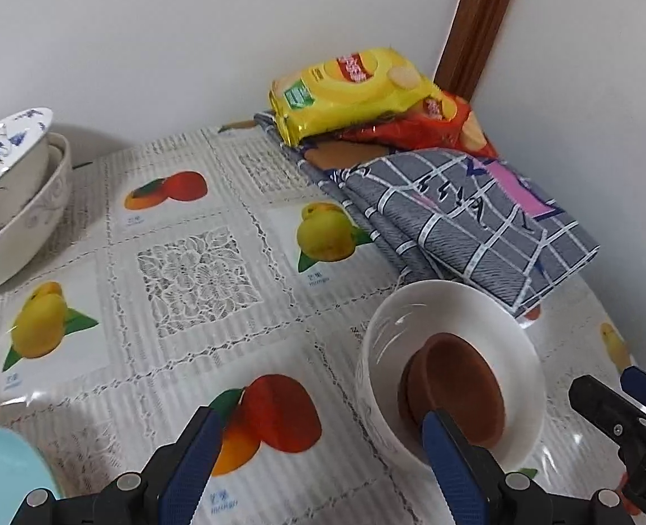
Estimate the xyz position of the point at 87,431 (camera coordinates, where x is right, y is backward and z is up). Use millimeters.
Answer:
(-146, -156, -96)

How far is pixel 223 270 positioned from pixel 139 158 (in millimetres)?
206

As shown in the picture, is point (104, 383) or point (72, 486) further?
point (104, 383)

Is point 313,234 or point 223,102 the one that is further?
point 223,102

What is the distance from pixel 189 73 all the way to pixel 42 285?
0.286 meters

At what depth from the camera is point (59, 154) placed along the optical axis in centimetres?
23.5

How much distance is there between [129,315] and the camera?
213 millimetres

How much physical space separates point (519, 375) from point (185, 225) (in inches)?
10.91

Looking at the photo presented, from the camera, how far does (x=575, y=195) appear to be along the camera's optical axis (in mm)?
423

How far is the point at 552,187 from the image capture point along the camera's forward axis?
1.499 ft

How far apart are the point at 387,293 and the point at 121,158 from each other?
0.329 metres

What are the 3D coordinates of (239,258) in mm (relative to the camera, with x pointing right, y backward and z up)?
(-64, -262, 4)

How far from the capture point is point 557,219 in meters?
0.337

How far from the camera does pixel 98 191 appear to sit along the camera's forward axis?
0.972 feet

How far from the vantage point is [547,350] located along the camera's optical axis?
0.839ft

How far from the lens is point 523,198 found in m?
0.344

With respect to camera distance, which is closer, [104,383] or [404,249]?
[104,383]

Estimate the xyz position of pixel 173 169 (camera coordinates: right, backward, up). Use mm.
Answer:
(-155, -330, 103)

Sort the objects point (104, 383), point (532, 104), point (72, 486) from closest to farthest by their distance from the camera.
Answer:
point (72, 486) → point (104, 383) → point (532, 104)

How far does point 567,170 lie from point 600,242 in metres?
0.120

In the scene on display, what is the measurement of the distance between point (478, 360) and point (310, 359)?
4.25 inches

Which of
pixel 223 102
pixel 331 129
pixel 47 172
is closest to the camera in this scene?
pixel 47 172

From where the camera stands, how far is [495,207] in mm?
328
